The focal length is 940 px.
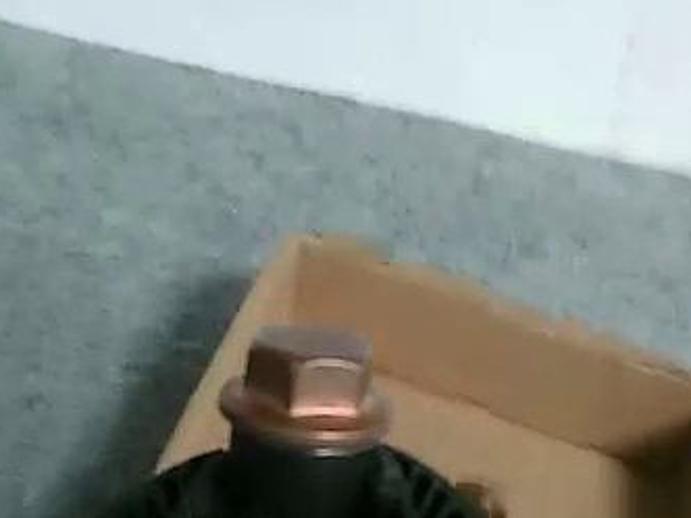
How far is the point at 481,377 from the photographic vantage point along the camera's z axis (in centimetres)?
30.7

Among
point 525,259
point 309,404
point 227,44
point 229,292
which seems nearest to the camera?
point 309,404

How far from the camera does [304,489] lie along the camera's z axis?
11.3cm

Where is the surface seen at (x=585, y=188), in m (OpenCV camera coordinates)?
(0.117, -0.034, 0.458)

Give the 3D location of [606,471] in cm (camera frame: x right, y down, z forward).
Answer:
(8.7, 7.0, 30.9)

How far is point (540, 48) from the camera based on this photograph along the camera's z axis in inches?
17.90

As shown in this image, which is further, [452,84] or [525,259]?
[452,84]

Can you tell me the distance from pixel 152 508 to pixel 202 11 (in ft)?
1.161

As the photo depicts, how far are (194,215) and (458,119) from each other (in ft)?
0.563

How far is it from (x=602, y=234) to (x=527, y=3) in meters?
0.112

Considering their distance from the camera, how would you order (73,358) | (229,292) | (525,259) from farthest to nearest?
(525,259) → (229,292) → (73,358)

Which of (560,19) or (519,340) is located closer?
(519,340)

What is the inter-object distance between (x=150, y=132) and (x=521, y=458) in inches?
7.94

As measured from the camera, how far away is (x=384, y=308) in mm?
299

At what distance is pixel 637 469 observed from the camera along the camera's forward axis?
0.314 m

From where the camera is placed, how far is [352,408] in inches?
4.58

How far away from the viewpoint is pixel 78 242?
1.072ft

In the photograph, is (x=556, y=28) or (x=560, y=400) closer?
(x=560, y=400)

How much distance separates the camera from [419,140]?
0.447 meters

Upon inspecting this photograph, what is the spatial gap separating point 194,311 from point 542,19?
23.2 centimetres

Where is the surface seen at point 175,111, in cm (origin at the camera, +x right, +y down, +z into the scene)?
(-7.3, -6.4, 40.8)

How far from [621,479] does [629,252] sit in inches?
5.58

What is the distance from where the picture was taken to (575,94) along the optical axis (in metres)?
0.470
